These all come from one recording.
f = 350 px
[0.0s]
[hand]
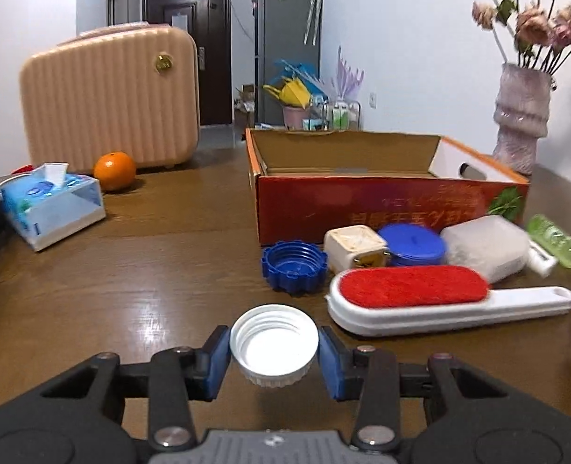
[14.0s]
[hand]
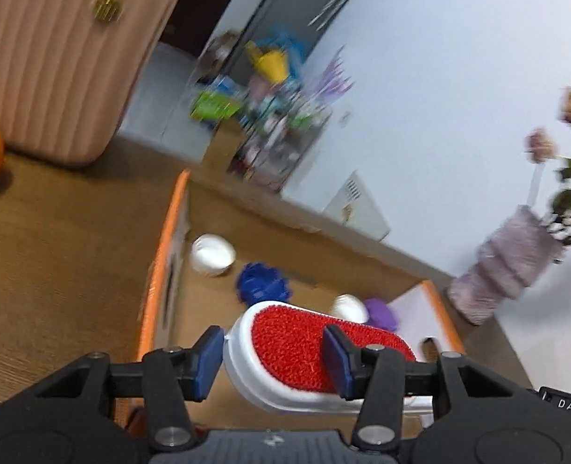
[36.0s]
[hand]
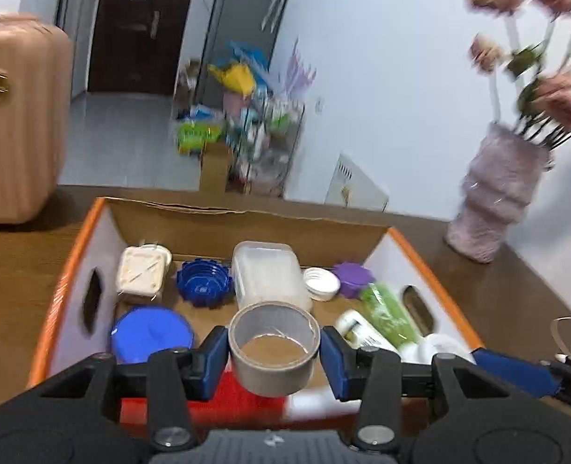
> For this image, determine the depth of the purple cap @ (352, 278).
Its depth is about 39.2 cm.
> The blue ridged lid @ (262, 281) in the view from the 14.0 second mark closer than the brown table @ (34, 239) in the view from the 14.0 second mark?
No
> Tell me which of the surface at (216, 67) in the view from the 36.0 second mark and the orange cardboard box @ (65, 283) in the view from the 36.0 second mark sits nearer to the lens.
The orange cardboard box @ (65, 283) in the view from the 36.0 second mark is closer to the camera.
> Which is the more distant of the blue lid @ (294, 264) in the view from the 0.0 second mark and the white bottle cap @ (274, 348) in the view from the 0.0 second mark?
The blue lid is deeper.
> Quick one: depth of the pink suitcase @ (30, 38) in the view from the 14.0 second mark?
That's 21.4 cm.
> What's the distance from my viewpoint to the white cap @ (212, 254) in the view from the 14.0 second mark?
Looks like 33.0 cm.
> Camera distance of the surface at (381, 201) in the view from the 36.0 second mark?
That's 122.7 cm.
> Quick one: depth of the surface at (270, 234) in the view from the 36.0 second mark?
Approximately 37.8 cm.
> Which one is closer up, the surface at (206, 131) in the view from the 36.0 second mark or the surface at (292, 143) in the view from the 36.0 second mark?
The closer one is the surface at (292, 143) in the view from the 36.0 second mark.
